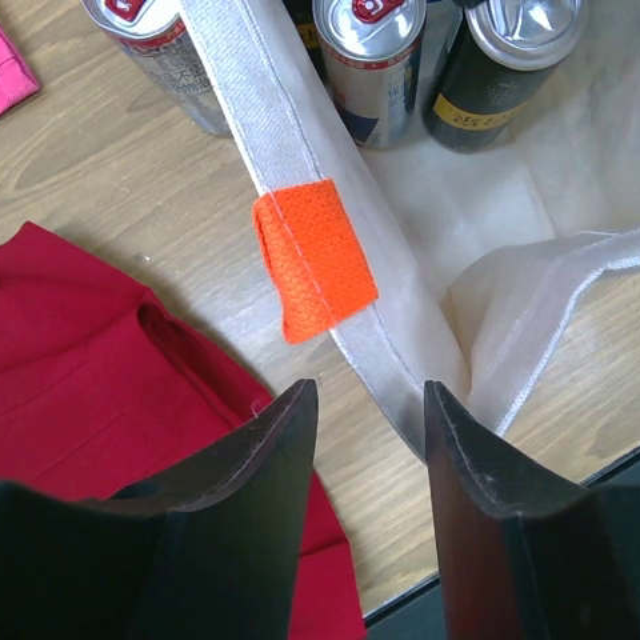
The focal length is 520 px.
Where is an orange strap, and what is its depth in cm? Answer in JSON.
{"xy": [315, 260], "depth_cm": 13.3}
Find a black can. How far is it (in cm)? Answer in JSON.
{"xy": [478, 94], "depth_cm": 26.4}
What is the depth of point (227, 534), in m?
0.07
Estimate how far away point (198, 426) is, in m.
0.34
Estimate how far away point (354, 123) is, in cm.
31.3
